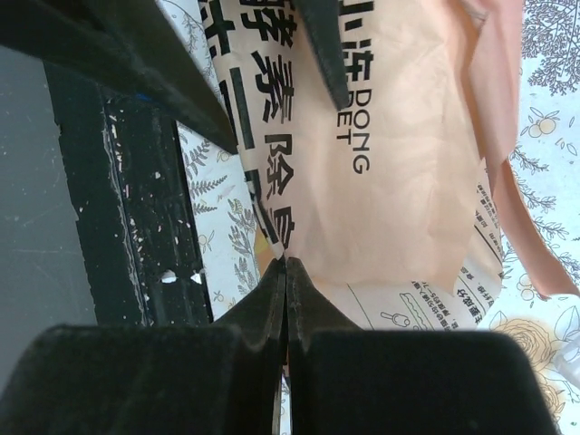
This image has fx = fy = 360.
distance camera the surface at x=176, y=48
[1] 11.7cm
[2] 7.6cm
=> 1
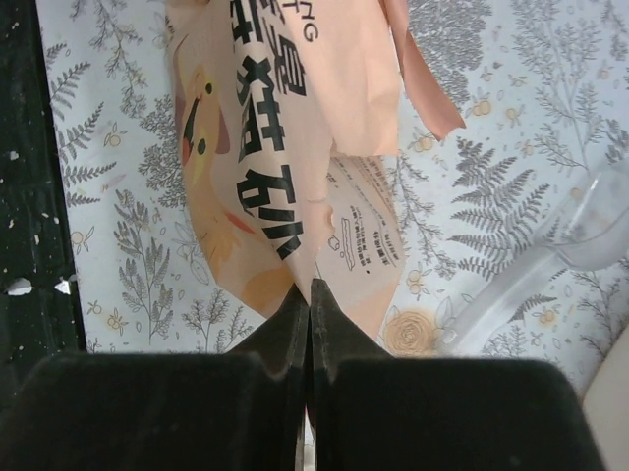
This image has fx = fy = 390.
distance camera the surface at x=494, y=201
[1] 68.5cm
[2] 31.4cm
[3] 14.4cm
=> 2
